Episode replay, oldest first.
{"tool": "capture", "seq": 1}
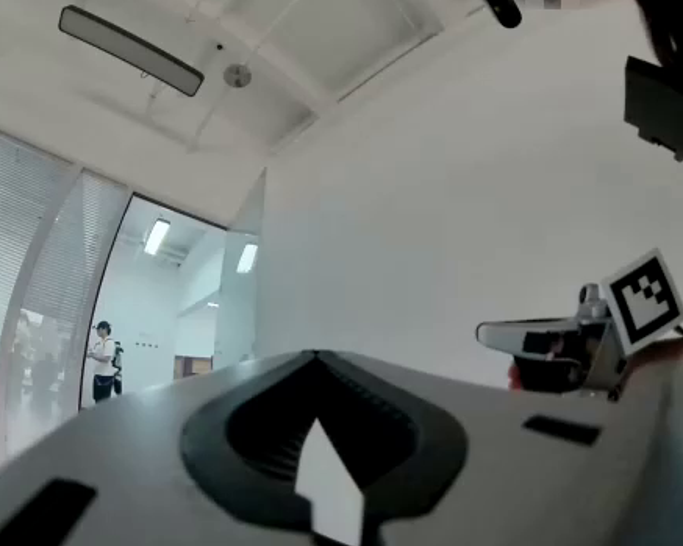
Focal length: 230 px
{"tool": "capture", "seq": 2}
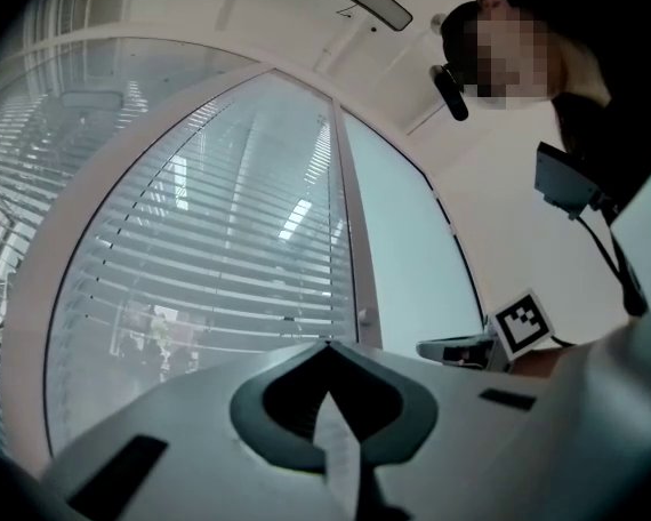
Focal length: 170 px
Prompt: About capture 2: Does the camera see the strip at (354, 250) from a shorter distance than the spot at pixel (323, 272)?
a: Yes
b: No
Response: b

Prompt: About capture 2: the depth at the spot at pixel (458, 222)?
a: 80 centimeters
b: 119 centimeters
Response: b

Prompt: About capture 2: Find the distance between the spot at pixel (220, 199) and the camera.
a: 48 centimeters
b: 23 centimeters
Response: b

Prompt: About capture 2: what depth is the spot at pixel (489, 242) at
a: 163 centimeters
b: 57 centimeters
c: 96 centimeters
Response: c

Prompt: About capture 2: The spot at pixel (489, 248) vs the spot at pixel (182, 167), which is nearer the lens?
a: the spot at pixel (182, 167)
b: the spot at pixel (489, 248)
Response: a

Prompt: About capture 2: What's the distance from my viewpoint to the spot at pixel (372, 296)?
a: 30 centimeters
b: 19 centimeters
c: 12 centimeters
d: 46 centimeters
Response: a

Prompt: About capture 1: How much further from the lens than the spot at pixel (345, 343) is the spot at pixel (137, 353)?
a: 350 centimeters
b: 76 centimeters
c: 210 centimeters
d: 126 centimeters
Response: c

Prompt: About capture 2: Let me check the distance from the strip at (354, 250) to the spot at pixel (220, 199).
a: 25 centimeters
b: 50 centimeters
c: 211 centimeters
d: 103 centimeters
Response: a

